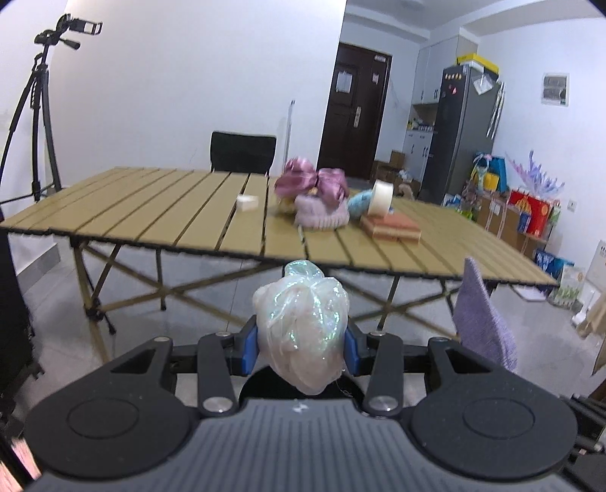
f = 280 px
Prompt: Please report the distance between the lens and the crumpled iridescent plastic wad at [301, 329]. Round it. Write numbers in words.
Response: Twelve centimetres

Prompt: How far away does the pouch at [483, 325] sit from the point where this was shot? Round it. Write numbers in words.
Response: Nineteen centimetres

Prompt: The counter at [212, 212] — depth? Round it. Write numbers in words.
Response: Forty-seven centimetres

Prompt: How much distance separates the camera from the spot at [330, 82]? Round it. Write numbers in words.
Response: One hundred seventy-one centimetres

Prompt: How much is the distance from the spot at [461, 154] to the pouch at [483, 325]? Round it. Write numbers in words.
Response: Two hundred ninety-two centimetres

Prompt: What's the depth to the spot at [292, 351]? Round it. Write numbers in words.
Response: Twelve centimetres

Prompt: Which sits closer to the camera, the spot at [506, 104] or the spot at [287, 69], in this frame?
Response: The spot at [287, 69]

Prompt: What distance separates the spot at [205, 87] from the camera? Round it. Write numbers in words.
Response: One hundred sixty-three centimetres

